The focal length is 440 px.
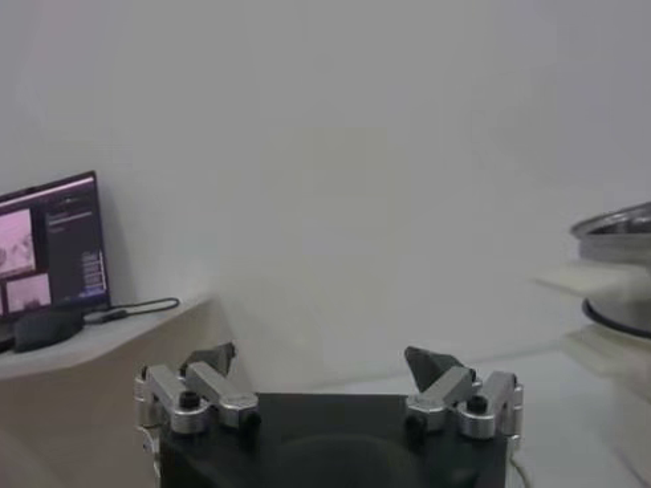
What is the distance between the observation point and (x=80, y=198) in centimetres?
79.5

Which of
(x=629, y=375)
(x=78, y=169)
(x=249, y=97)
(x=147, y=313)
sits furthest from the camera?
(x=78, y=169)

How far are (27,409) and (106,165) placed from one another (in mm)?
546

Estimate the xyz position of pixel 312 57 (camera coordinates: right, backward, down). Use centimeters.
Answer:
(-2.3, -73.6, -31.4)

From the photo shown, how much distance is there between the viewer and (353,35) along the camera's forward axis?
2.368 feet

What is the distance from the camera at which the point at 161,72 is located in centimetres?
78.4

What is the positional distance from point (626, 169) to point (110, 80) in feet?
2.904

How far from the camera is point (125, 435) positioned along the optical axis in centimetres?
84.3

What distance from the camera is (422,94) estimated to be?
27.93 inches

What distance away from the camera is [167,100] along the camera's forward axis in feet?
2.578

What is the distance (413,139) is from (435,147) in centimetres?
3.8

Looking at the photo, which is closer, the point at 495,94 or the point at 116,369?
the point at 495,94

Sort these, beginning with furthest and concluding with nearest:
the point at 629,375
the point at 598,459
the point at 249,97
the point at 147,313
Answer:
the point at 249,97 → the point at 147,313 → the point at 598,459 → the point at 629,375

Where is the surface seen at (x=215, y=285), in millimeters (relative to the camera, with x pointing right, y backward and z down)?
(-203, -792, 76)

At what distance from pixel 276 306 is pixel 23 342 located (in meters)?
0.388

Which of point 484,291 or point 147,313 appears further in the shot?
point 484,291

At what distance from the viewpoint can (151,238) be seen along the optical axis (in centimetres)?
80.8

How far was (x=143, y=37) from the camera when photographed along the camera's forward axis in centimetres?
78.5

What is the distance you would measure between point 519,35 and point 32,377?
3.626ft

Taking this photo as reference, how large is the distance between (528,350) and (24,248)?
92.6 cm

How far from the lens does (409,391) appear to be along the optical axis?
65.8cm

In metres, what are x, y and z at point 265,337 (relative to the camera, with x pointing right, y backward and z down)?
(-0.108, -0.781, 0.168)

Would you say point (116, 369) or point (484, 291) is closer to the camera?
point (484, 291)
